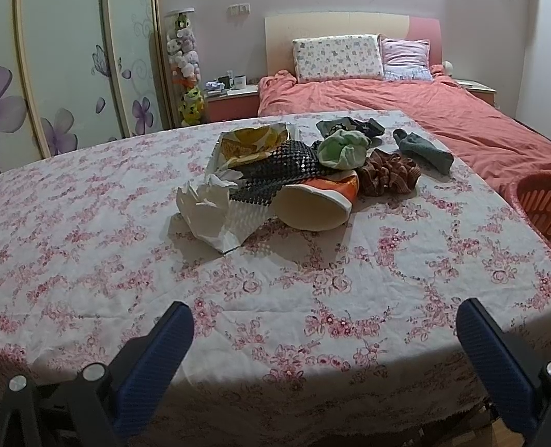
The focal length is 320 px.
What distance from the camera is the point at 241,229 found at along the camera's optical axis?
0.34m

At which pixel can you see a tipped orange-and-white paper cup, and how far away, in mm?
[316, 204], 313 mm

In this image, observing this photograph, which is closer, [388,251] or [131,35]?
[388,251]

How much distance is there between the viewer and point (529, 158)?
0.91m

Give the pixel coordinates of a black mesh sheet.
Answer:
(277, 170)

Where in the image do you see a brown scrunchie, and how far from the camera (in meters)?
(387,175), 0.367 meters

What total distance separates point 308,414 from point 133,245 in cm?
25.3

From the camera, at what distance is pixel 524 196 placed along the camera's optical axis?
0.40m

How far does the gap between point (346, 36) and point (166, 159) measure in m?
2.11

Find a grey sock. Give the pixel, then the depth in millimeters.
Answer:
[425,149], 403 millimeters

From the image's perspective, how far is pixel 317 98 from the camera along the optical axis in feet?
5.77

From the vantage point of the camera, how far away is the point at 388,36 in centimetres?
209.3

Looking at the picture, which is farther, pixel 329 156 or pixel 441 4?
pixel 441 4

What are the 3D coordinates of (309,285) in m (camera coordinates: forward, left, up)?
(0.268, -0.028, -0.053)

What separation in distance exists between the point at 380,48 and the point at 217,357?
8.215 feet

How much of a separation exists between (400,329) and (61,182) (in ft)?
2.06

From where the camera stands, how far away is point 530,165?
2.848ft

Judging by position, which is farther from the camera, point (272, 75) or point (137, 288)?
point (272, 75)

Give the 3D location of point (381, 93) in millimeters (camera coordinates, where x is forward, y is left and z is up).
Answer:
(1801, -642, 826)

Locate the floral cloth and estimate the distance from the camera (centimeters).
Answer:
(70, 253), 33.7 centimeters

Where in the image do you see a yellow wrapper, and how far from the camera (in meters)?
(250, 142), 0.416 meters

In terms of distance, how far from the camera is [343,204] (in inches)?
11.88

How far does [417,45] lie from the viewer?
2080 mm
